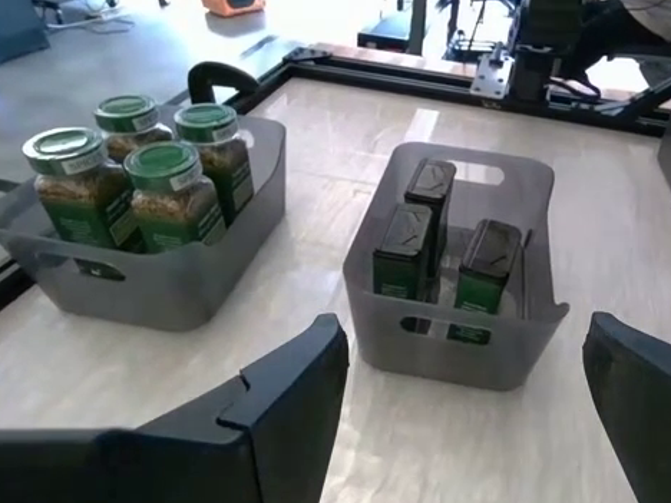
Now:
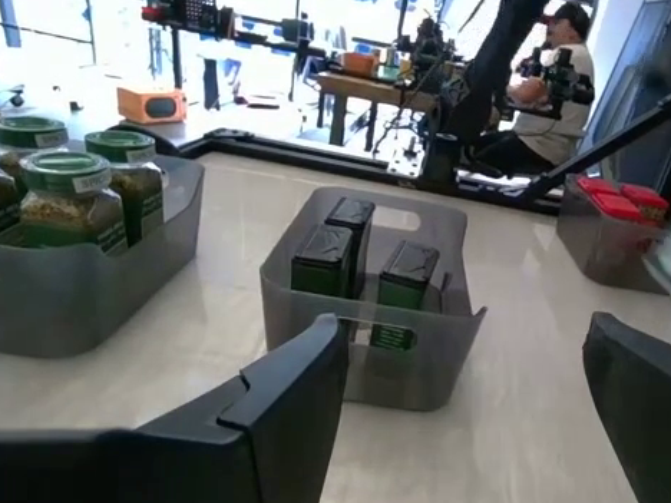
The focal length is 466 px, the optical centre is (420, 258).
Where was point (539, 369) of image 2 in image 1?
hidden
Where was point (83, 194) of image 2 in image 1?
[180, 190]
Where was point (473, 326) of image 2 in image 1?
[550, 329]
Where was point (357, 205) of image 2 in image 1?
[438, 172]
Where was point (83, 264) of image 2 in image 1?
[189, 261]
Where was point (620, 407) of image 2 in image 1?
on the gripper
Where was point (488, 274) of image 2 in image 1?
[575, 221]
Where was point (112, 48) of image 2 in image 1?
out of view
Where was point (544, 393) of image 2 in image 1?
hidden
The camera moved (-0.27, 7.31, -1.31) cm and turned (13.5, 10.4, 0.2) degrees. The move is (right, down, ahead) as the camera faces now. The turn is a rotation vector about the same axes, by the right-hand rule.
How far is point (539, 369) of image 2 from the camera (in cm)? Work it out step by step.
Match in image 1: hidden, so can't triangulate
Estimated depth ~ 44.9 cm
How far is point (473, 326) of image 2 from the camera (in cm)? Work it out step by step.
Match in image 1: (550, 329)
Lens distortion: small
Without the rotation = (550, 329) rotated by (-13.5, -10.4, -0.2) degrees = (468, 443)
Disparity in y = 443 - 326 = 117 px
Pixels from centre = 443 - 258 = 185 px
Depth = (focal length * move down - pixels from centre * move ahead) / disparity = (466 * 7.31 - 185 * (-1.31)) / 117 = (3406.46 - (-242.35)) / 117 = 3648.81 / 117 = 31.2 cm
